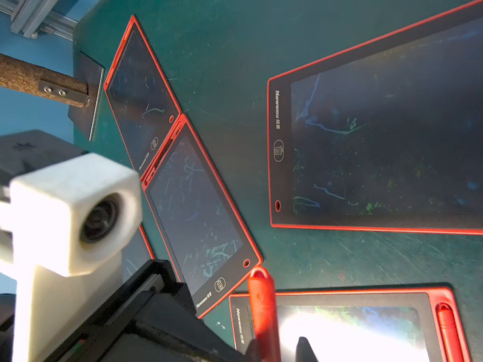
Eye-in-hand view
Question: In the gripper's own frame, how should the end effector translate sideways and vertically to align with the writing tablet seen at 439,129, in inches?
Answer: The alignment correction needed for the writing tablet seen at 439,129 in the gripper frame is 4.5 inches right and 2.3 inches up.

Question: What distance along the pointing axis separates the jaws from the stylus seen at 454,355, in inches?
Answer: The remaining forward travel before the fingers are even with the stylus seen at 454,355 is 2.3 inches.

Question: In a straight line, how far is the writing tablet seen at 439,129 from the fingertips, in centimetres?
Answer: From the end effector fingertips to the writing tablet seen at 439,129 it is 18.0 centimetres.

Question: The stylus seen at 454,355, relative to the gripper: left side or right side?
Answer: To center on the stylus seen at 454,355, the arm must translate right.

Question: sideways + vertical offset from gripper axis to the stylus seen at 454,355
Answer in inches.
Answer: The in-plane displacement from the gripper axis to the stylus seen at 454,355 amounts to 4.8 inches right and 2.9 inches down.

